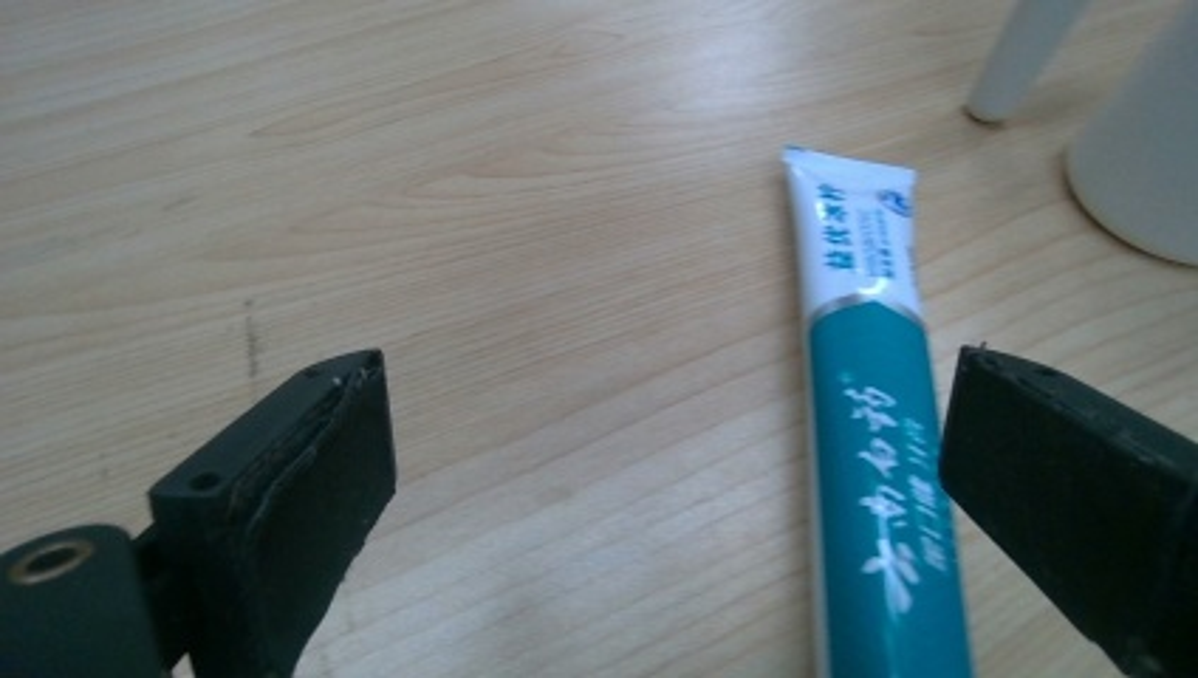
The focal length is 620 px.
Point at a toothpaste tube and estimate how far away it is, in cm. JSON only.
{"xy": [888, 580], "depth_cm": 12.9}
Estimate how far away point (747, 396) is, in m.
0.179
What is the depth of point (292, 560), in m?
0.067
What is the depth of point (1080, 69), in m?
0.247
